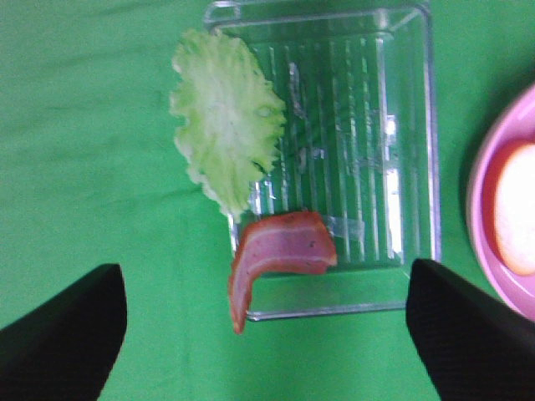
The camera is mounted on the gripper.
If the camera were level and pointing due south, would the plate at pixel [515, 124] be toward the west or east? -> west
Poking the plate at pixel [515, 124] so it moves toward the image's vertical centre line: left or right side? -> right
